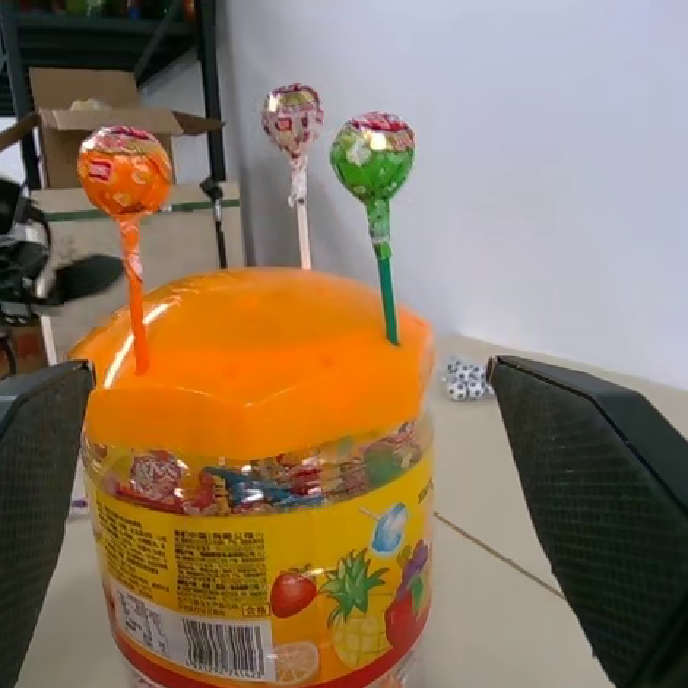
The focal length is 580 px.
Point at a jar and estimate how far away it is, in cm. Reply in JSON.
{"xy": [260, 468], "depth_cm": 17.1}
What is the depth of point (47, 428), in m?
0.080
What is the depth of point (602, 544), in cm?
7.0
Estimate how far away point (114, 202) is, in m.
0.169
